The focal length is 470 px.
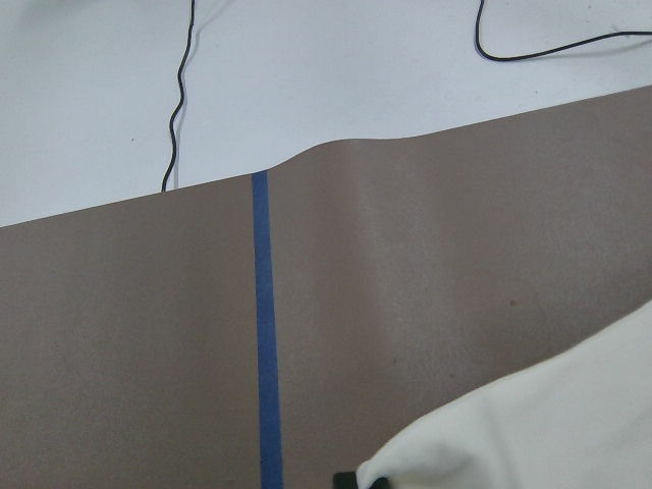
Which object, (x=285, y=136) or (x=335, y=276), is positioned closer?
(x=335, y=276)

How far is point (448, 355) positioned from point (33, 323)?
233 millimetres

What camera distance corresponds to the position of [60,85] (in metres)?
0.582

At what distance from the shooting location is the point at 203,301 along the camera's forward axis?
0.848 feet

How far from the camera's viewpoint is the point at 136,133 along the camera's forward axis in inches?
19.90

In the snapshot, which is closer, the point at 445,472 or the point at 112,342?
the point at 445,472

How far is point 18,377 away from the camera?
257mm

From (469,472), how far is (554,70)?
15.45 inches

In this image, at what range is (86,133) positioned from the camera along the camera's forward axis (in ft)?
1.712

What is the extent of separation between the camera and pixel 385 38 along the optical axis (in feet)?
1.673

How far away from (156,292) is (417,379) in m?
0.150

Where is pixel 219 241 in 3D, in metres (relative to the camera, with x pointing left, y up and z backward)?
(0.062, 0.003, -0.277)

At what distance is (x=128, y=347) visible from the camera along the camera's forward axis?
25.2 centimetres

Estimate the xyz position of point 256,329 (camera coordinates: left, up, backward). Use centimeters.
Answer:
(3.6, -4.2, -24.3)

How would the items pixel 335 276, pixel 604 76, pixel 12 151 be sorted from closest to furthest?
pixel 335 276, pixel 604 76, pixel 12 151

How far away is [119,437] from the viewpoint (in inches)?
8.97

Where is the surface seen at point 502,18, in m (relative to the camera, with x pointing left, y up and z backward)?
(-0.183, 0.237, -0.490)

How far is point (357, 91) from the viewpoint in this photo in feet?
1.559

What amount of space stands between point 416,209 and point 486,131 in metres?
0.068

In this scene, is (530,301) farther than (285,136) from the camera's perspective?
No

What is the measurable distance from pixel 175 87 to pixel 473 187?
0.399m

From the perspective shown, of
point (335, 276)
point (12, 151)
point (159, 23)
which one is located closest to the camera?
point (335, 276)

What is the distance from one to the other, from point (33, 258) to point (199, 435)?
0.557 ft
